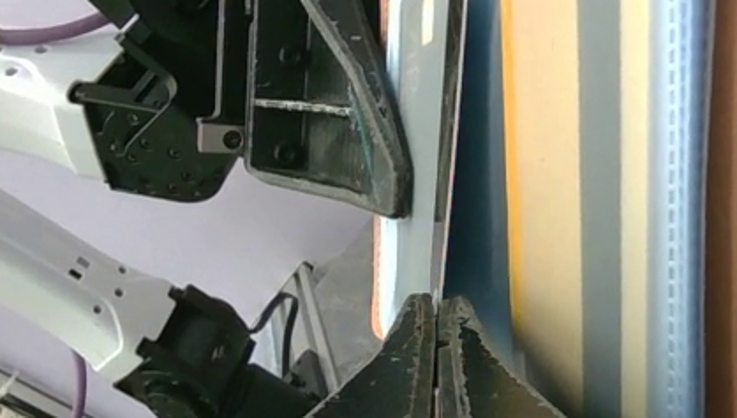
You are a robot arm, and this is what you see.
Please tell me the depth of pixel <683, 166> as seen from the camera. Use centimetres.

~8.4 cm

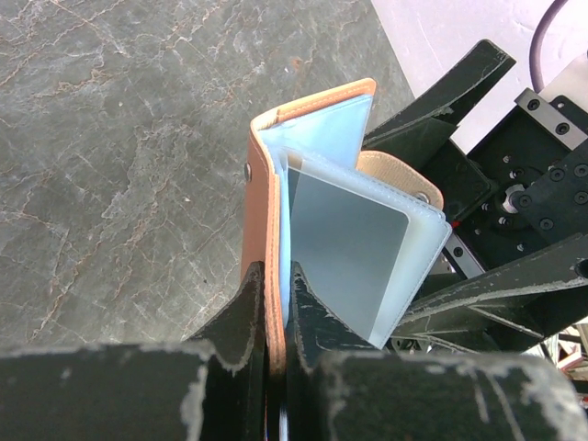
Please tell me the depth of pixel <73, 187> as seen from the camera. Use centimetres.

~22.3 cm

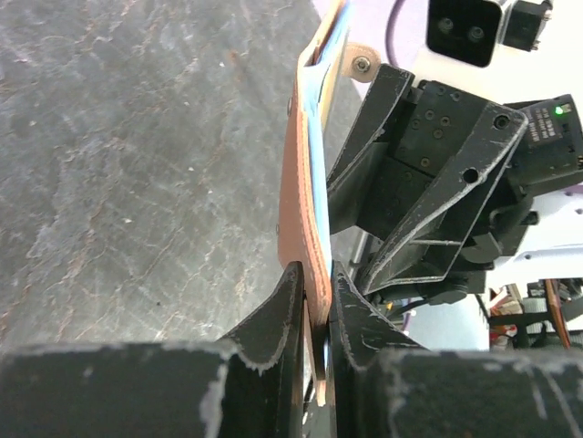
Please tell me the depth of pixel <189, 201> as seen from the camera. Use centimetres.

~30.9 cm

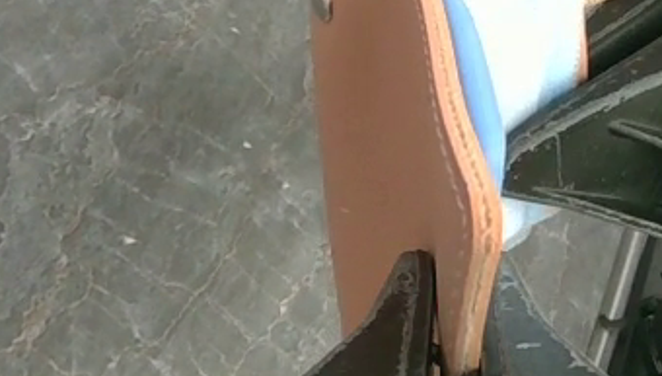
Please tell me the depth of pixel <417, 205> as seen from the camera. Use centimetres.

~12.9 cm

